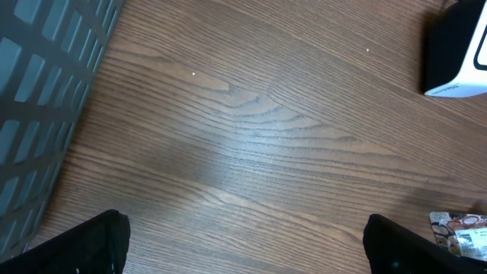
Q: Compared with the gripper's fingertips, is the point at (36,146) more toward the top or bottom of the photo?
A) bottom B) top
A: B) top
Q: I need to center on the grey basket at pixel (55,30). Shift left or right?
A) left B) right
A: A) left
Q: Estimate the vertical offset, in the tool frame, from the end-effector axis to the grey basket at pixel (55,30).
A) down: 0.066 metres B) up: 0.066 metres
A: B) up: 0.066 metres
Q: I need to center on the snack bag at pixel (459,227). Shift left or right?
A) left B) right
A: B) right
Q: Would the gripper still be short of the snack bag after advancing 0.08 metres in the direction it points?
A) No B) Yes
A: B) Yes
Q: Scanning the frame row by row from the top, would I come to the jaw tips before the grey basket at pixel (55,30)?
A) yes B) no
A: B) no
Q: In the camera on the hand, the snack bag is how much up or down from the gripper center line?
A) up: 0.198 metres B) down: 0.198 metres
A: B) down: 0.198 metres
